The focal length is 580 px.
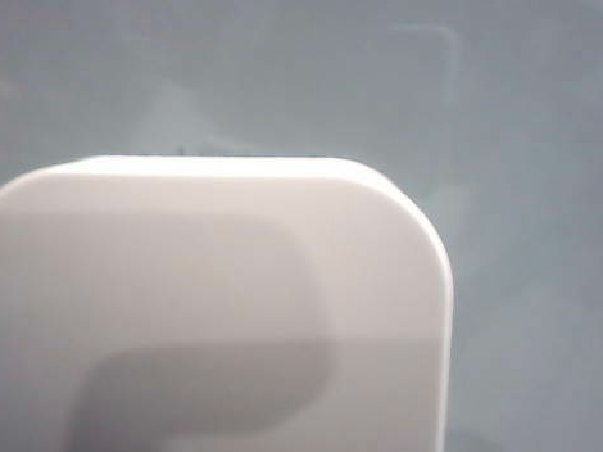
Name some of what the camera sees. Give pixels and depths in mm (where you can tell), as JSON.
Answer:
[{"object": "whiteboard eraser", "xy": [211, 333], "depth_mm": 77}, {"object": "board", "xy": [557, 140]}]

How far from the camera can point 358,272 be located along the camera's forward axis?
77mm

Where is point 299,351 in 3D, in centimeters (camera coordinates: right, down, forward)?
(0.0, 1.7, 7.8)

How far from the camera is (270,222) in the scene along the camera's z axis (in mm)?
75

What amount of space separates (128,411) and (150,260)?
0.071ft

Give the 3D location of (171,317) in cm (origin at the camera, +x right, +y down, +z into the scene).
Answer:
(-1.7, 1.2, 7.6)

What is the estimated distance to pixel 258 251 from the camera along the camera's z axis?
7.6 cm

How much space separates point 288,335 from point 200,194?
22 mm

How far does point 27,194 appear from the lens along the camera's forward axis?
7.1cm

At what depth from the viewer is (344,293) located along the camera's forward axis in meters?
0.077

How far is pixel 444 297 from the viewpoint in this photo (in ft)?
0.259

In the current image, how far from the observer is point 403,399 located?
81 millimetres

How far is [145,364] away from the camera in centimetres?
7.7

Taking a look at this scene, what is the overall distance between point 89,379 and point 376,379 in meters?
0.039

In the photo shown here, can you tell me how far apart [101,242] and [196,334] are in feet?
0.057
